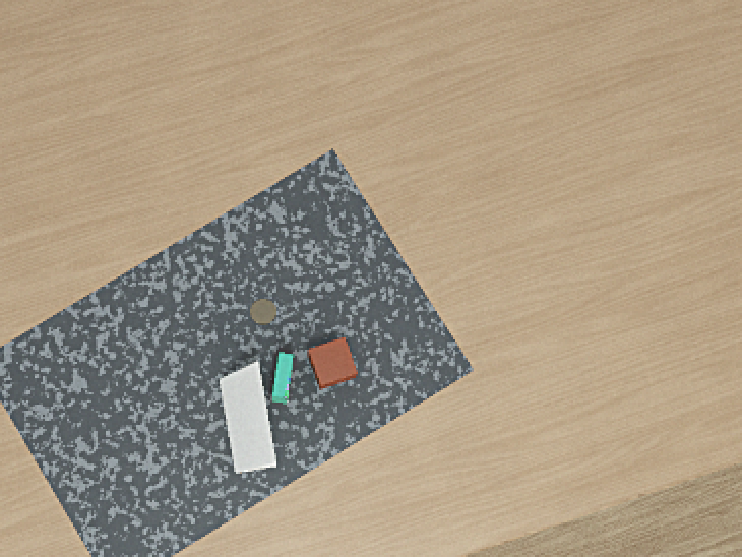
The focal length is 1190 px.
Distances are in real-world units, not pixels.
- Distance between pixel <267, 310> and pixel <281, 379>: 9 centimeters
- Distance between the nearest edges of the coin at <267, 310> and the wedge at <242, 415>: 4 centimeters
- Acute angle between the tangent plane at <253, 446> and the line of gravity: 25 degrees
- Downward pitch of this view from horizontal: 78 degrees
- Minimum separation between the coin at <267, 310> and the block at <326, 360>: 4 centimeters
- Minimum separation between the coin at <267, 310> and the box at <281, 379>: 4 centimeters
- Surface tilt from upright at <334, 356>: 90 degrees
